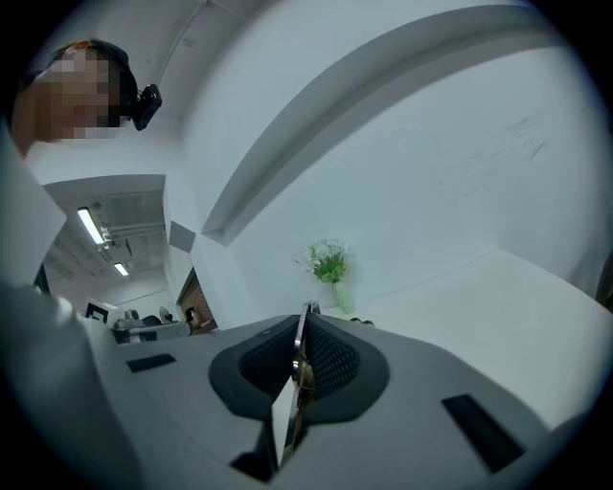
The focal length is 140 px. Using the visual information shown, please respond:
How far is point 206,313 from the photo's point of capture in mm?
1926

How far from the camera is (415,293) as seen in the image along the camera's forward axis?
0.386 meters

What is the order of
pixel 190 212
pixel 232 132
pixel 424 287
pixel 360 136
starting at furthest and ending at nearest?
pixel 190 212 → pixel 232 132 → pixel 360 136 → pixel 424 287

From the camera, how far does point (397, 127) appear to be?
0.352 metres

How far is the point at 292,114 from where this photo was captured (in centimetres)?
42.3

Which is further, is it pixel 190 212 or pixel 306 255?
pixel 190 212

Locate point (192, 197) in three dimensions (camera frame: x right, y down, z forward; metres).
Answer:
(-0.891, -0.360, 0.942)

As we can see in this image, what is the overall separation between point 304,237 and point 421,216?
454 mm

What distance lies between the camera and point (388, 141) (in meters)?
0.381

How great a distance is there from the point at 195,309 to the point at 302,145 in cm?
340.8

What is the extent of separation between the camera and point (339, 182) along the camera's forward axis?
501 millimetres

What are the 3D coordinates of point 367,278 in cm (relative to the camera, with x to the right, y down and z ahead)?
(23.1, 13.1, 50.9)

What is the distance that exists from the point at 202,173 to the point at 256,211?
1.651 feet

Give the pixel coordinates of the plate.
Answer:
[299, 367]

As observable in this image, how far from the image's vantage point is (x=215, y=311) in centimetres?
100.4

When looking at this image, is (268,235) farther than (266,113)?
Yes

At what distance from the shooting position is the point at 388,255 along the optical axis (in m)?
0.455

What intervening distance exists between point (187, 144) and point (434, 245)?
1901 mm
